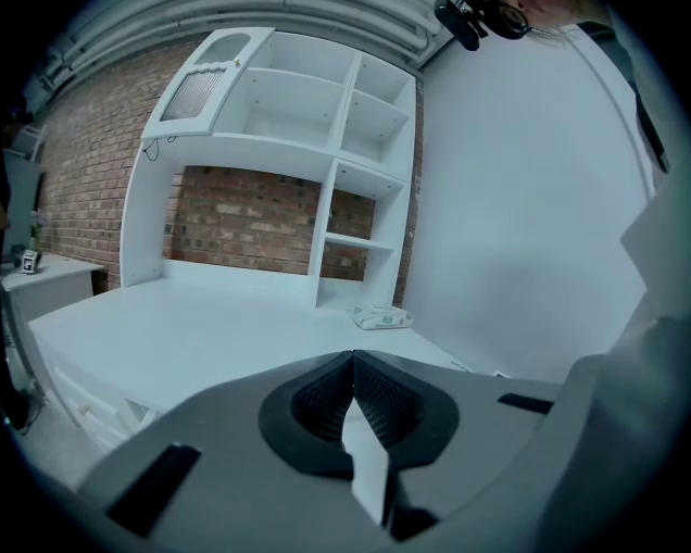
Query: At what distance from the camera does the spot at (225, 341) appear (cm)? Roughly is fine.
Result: ~27 centimeters
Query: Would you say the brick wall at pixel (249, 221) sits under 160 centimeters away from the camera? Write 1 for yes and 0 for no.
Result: 1
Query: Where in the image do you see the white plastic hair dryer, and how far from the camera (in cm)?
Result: Not in frame
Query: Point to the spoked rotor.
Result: Not found
